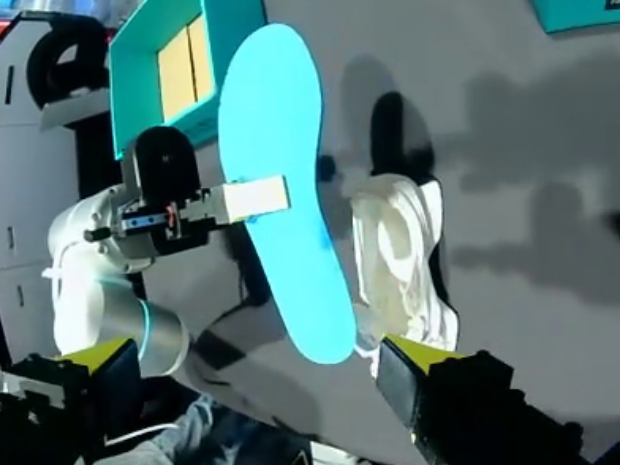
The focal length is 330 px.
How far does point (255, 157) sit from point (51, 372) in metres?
0.191

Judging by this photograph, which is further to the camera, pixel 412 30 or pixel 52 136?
pixel 52 136

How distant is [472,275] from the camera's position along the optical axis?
379 mm

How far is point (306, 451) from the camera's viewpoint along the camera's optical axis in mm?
1713

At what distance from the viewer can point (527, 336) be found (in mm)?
338

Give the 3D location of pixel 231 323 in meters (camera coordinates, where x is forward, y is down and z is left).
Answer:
(0.672, 0.192, 0.160)

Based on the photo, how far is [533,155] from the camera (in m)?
0.313

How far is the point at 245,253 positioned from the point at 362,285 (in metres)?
0.314

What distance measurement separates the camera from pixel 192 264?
2.405 feet

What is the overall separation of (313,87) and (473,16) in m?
0.288

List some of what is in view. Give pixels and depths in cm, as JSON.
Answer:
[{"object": "insole", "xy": [274, 111], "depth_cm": 21.8}]

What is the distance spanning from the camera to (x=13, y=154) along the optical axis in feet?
5.453

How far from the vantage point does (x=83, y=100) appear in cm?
60.7

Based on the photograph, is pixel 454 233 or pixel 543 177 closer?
pixel 543 177

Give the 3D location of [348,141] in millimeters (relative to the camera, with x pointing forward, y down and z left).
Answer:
(456, -126, -56)

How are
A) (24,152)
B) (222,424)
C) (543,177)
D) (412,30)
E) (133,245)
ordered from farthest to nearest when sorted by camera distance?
1. (24,152)
2. (222,424)
3. (412,30)
4. (543,177)
5. (133,245)

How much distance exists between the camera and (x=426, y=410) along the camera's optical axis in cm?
8.5

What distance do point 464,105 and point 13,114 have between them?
2767mm
